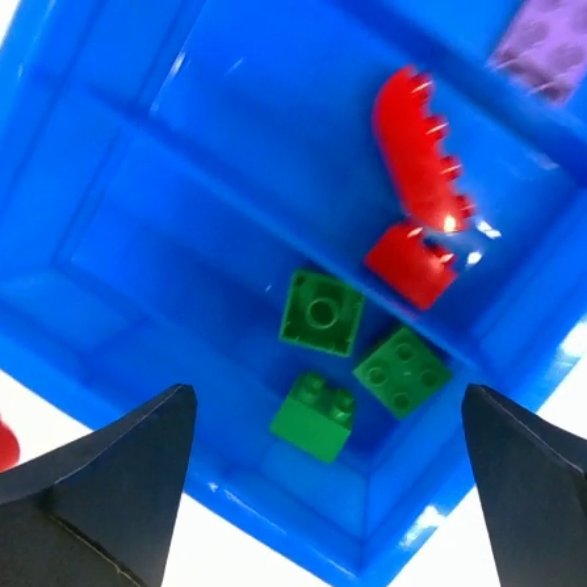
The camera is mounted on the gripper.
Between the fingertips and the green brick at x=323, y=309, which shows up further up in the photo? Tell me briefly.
The green brick at x=323, y=309 is further up in the photo.
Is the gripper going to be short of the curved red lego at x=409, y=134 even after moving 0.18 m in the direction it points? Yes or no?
no
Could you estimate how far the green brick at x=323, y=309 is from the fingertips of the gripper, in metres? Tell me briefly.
Around 0.078 m to the green brick at x=323, y=309.
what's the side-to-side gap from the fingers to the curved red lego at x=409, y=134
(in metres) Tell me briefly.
It's 0.030 m to the right.
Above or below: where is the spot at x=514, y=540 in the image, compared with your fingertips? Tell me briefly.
The spot at x=514, y=540 appears below the fingertips in the image.
